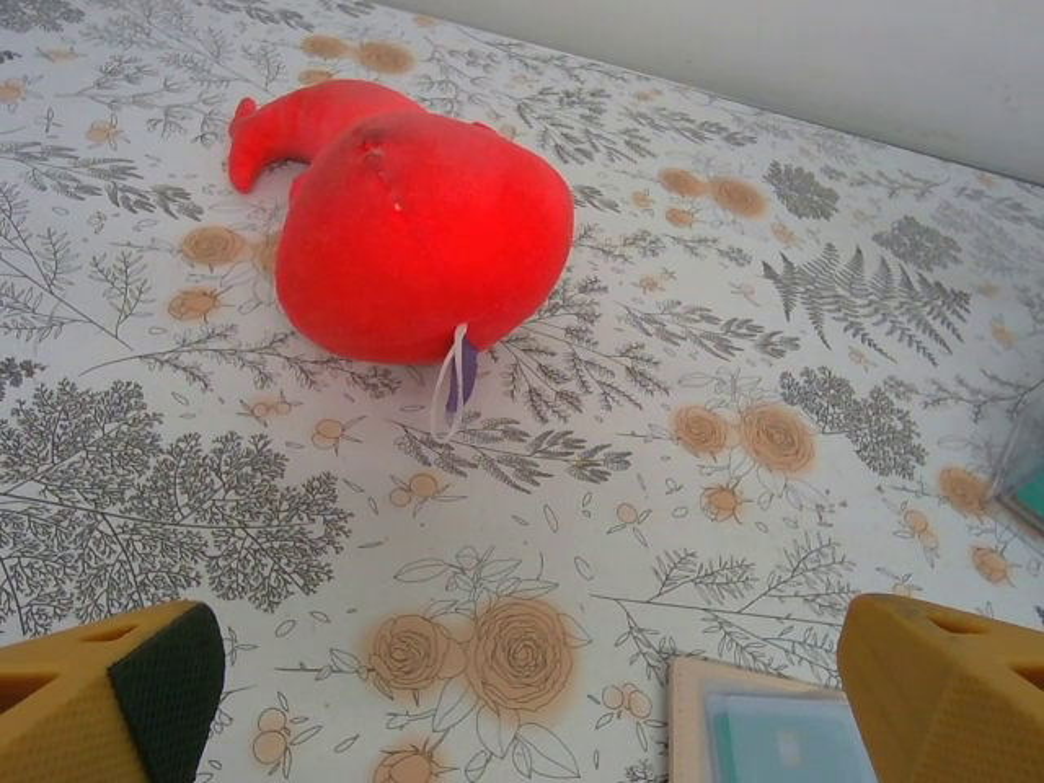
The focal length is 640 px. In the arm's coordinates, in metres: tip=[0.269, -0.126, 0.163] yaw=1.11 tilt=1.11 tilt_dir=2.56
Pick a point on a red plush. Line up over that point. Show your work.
Red plush: at (408, 212)
Where the gripper would land: (423, 769)
Offset right in the picture: about -0.029 m
Offset up in the picture: about 0.161 m
Picture right, in the arm's axes = (cos(yaw), sin(yaw)) = (cos(1.11), sin(1.11)) = (0.445, 0.896)
Picture up, in the arm's axes = (-sin(yaw), cos(yaw)) = (-0.896, 0.445)
Move = offset right * picture right + offset up * picture up = -0.029 * (0.445, 0.896) + 0.161 * (-0.896, 0.445) = (-0.157, 0.046) m
Goal = tip + move = (0.269, -0.126) + (-0.157, 0.046) = (0.112, -0.080) m
Length of the move = sqrt((-0.157)^2 + 0.046^2) = 0.164 m
Lined up before the move (within 0.02 m)? 0.164 >= 0.02, so no
